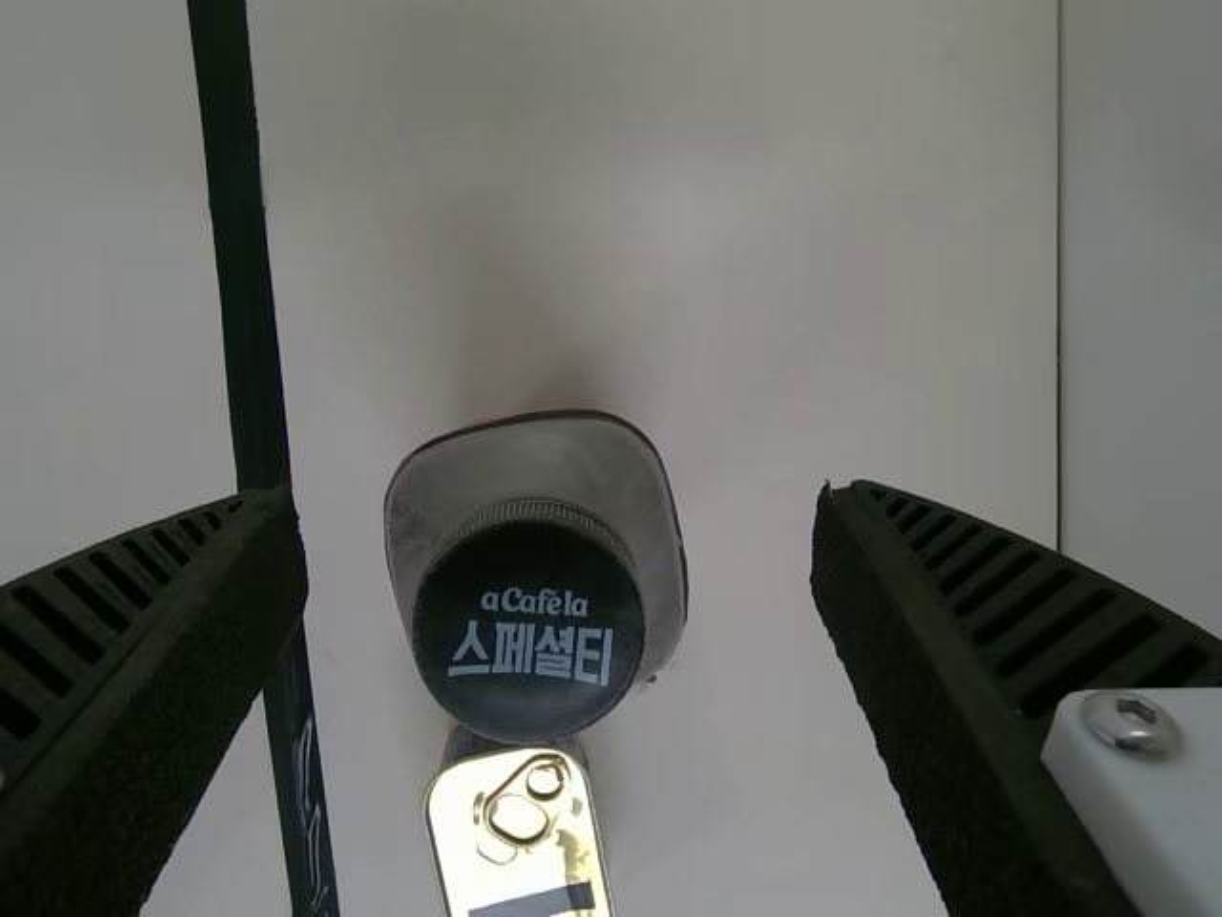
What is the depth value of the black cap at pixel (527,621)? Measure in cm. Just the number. 12.3
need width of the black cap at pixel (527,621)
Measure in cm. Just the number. 3.8
